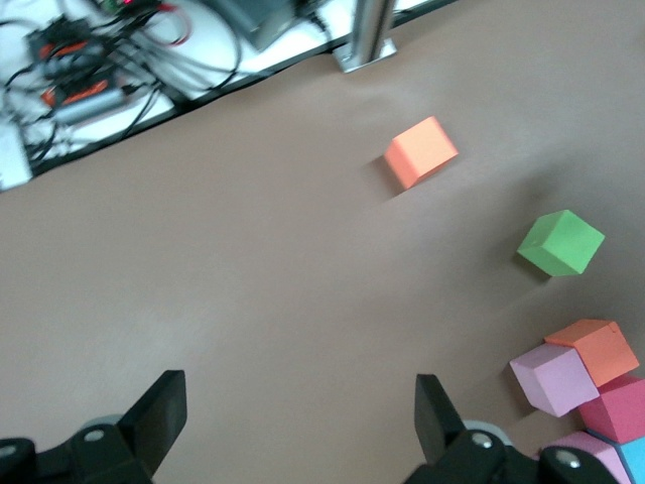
physical length of the coral-orange cube - 87 mm.
distance from the metal post seen at (367, 35) to the green block seen at (562, 242) - 365 mm.
object width the coral-orange cube - 62 mm.
the green block width - 84 mm.
